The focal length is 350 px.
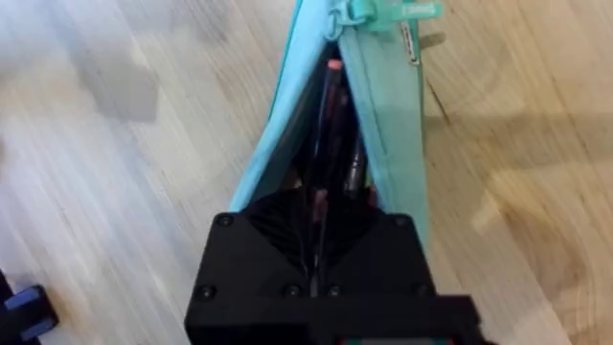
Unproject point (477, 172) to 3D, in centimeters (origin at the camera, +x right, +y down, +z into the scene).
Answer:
(11.4, 0.3, 24.0)

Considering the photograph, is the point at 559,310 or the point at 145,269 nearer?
the point at 559,310

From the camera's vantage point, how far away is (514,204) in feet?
0.777

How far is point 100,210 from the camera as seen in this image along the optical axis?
320 millimetres

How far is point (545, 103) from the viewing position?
0.738 ft

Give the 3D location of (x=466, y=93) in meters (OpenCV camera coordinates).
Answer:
(0.105, -0.050, 0.235)

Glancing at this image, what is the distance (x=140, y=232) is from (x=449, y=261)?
0.259m

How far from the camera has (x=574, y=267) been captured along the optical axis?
23.4 cm

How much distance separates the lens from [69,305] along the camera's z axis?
345 mm

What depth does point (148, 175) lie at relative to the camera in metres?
0.303

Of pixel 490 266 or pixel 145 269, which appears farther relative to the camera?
pixel 145 269

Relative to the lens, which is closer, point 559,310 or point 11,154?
point 559,310

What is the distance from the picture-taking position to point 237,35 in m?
0.268

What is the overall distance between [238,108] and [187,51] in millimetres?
62

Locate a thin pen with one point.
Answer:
(318, 203)

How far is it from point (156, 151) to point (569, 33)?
31.1cm

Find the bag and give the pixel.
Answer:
[384, 114]

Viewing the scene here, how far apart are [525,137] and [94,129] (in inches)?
13.49

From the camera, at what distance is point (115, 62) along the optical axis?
0.972 ft
